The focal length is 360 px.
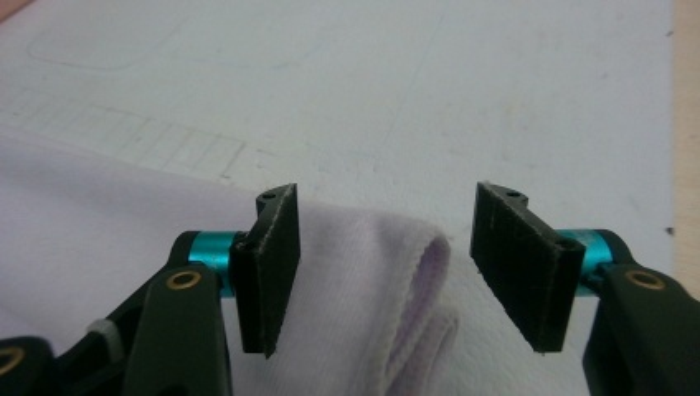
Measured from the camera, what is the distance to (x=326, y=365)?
97 millimetres

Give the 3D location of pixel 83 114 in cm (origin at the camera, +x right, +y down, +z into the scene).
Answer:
(-18.1, -5.8, 24.3)

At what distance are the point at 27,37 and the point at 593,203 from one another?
1.516ft

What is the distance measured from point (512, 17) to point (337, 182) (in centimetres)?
15.8

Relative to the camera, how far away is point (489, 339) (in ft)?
0.413

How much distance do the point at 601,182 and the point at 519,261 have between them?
0.103 metres

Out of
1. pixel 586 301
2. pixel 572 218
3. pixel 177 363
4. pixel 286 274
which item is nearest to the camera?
pixel 177 363

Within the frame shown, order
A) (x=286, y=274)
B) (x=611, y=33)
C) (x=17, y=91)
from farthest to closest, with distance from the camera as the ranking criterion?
(x=17, y=91) → (x=611, y=33) → (x=286, y=274)

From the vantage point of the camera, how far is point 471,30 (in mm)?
221

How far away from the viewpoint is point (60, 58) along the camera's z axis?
294 millimetres

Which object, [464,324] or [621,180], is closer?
[464,324]

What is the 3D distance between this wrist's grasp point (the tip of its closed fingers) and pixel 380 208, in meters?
0.050

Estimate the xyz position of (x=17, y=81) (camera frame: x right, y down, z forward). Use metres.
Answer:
(-0.265, -0.094, 0.285)

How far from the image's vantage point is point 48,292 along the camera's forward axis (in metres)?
0.166

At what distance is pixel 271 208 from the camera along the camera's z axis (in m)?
0.086

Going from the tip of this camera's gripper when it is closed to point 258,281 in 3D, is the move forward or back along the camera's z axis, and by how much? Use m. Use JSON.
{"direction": "back", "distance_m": 0.044}

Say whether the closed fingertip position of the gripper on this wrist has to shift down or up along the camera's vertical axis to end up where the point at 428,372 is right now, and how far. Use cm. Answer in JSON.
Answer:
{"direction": "down", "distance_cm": 4.0}

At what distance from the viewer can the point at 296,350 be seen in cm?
10.4

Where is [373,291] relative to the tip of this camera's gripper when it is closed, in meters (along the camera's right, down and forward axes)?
(-0.002, 0.018, -0.009)

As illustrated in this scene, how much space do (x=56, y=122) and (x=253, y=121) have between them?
14.8 centimetres

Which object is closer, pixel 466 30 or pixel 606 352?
pixel 606 352

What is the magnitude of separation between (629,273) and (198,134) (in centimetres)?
20.8

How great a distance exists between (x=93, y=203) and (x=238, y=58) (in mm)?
129

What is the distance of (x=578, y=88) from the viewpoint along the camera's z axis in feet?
0.599

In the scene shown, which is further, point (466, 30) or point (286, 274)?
point (466, 30)

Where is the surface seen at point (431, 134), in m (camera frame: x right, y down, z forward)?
(0.042, -0.033, 0.181)

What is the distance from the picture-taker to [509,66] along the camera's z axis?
199mm
